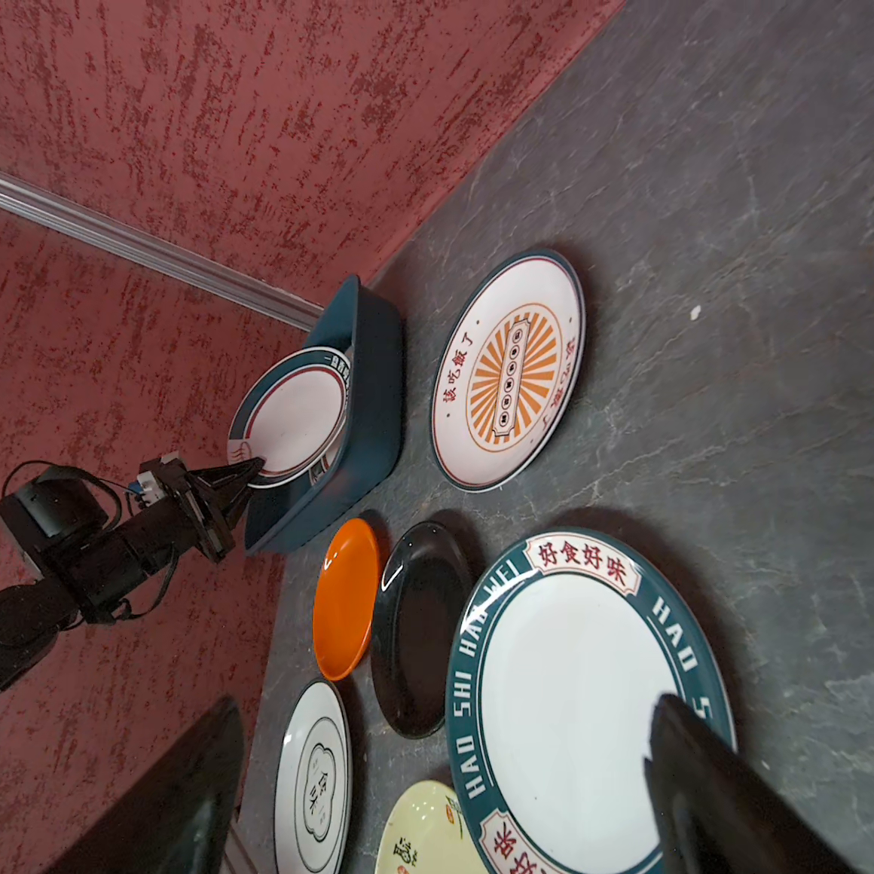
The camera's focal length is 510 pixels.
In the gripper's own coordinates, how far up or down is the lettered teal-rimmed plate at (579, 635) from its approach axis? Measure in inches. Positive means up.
-5.2
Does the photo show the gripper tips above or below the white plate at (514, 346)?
below
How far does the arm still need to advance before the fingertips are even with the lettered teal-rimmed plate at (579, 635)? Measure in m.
0.145
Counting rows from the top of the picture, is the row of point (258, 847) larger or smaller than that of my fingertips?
larger
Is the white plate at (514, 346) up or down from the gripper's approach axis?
down
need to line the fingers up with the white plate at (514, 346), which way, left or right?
right
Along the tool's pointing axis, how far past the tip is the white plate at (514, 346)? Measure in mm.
327
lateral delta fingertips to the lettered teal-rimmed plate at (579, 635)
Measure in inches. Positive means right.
3.2
